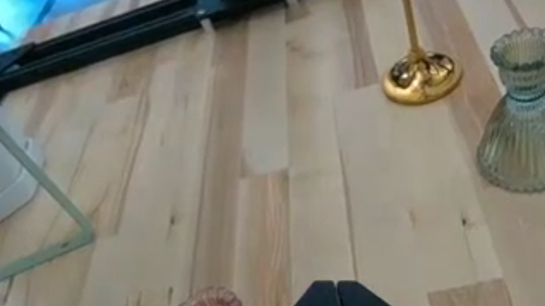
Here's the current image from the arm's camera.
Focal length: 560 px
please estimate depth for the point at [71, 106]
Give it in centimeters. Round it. 72 cm
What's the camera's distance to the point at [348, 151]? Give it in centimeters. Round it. 48 cm
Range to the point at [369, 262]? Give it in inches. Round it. 15 in
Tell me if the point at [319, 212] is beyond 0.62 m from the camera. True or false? False
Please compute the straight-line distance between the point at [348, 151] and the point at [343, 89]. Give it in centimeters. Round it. 9 cm
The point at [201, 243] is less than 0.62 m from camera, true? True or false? True
